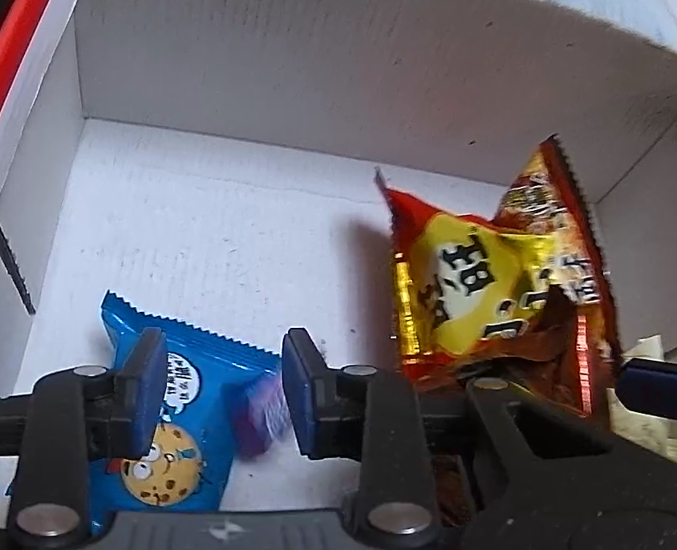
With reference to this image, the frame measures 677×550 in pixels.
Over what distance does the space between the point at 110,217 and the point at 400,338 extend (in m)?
0.127

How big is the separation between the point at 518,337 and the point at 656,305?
10.6 cm

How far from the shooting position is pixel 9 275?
0.171 meters

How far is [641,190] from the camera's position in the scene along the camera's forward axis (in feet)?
0.913

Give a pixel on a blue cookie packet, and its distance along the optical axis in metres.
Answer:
(168, 475), 0.171 metres

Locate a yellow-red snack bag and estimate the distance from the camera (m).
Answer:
[472,283], 0.212 m

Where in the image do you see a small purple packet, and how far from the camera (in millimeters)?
(260, 407), 192 millimeters

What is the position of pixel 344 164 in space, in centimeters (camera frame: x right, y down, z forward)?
(0.3, -5.1, 27.9)

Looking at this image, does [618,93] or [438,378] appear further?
[618,93]

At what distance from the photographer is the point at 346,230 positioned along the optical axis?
0.868 ft

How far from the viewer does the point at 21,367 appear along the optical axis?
199mm

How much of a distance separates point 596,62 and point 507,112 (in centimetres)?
4.7

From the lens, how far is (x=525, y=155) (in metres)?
0.279

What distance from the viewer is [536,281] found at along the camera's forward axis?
8.01 inches

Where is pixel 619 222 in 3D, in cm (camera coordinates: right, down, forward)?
(15.1, -2.3, 29.4)

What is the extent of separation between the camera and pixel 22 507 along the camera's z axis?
5.9cm

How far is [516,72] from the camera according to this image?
234mm

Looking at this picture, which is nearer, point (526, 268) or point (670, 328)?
point (526, 268)

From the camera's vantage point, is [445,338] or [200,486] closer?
[200,486]

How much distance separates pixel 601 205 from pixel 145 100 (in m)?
0.244
